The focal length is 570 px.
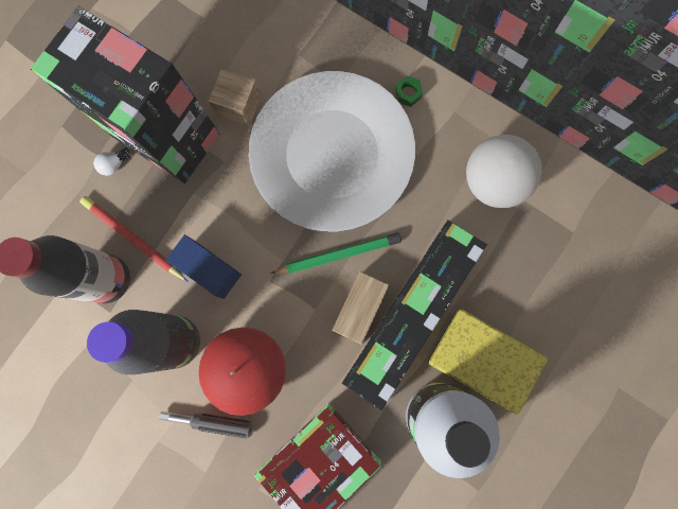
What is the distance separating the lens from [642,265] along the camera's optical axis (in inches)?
22.37

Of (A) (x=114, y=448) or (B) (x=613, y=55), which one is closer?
(A) (x=114, y=448)

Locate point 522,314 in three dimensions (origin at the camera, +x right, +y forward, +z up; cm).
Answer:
(18.3, 56.5, -6.0)

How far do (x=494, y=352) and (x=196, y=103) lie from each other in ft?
1.191

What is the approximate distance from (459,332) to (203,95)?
366 millimetres

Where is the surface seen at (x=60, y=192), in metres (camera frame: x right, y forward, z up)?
(-0.296, 0.604, 0.066)

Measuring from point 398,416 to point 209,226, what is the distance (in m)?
0.272

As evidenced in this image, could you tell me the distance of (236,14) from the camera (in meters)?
0.627

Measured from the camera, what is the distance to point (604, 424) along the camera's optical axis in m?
0.547

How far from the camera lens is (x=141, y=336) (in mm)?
447

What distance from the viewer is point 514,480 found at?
542 mm

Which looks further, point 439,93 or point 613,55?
point 613,55

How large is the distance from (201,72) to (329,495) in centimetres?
45.3

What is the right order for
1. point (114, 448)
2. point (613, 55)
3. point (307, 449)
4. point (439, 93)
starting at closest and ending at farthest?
point (307, 449), point (114, 448), point (439, 93), point (613, 55)

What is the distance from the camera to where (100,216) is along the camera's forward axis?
1.933ft

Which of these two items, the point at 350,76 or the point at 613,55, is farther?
the point at 613,55

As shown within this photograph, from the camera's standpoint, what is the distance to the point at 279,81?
61.3 cm

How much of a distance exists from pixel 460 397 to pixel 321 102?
0.333 m

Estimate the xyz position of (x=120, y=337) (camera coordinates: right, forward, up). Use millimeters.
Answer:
(-163, 423, -62)

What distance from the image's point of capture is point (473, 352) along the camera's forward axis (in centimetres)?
53.8

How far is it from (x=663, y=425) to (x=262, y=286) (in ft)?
1.357

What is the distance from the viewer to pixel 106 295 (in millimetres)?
551

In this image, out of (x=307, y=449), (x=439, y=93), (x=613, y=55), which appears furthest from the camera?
(x=613, y=55)
